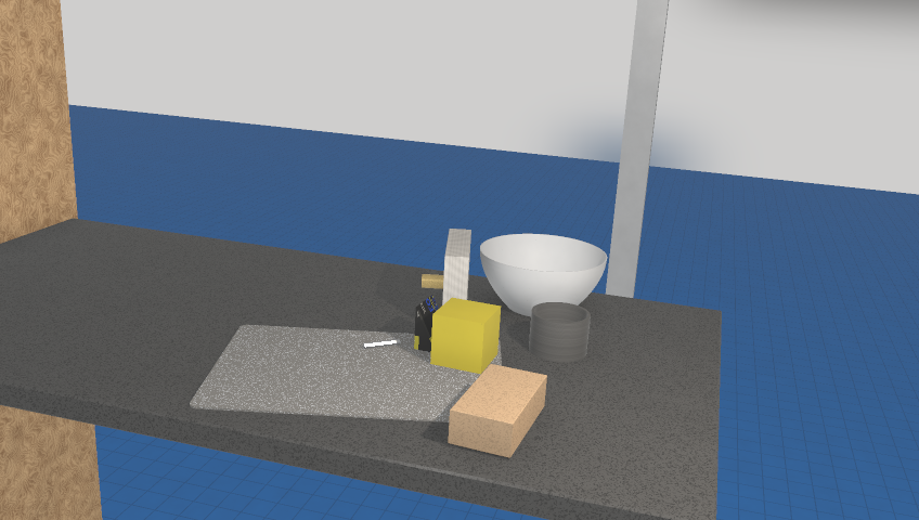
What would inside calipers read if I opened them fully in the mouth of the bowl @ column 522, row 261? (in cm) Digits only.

16.4

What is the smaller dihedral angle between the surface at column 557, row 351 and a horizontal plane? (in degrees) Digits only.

90

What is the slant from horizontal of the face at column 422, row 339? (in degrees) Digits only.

89

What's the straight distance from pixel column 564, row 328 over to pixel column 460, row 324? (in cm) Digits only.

12.5

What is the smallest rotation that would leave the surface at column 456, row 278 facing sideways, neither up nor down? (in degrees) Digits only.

0

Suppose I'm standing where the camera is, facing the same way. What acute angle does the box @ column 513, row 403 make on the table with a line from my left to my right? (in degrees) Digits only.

69

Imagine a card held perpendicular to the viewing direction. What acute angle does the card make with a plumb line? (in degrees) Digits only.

18

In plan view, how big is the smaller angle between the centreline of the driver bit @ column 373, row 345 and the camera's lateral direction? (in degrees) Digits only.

24

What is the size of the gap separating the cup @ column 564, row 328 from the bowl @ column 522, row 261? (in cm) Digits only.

3.2

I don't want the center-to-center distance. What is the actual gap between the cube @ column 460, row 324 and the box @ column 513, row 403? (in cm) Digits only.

4.9

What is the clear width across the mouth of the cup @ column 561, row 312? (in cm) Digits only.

6.2

